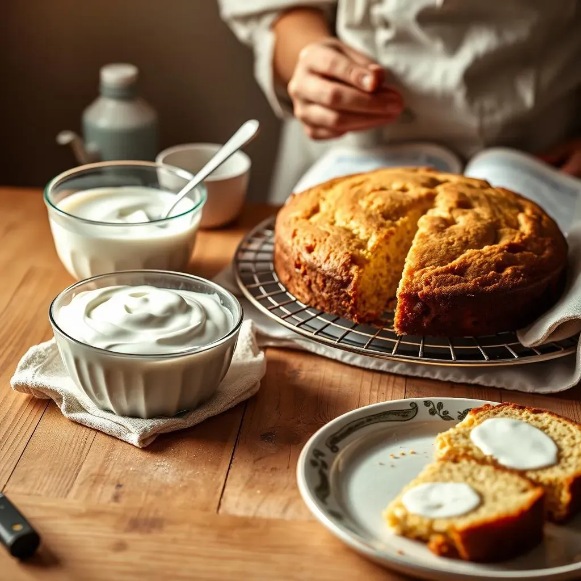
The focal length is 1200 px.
The round cake seen at x=420, y=251 or the whipped yogurt swirl seen at x=144, y=319: which one's larger? -> the round cake
What's the range from the camera to the whipped yogurt swirl seen at x=144, y=319? -> around 80.0 cm
Determine the length of the folded cloth napkin seen at x=136, y=430. -> around 17.2 cm
Is the glass bowl seen at x=146, y=371's width under 5 cm? -> no
Ignore everything else; how wide is the second glass bowl seen at x=122, y=237? -> around 12.3 cm
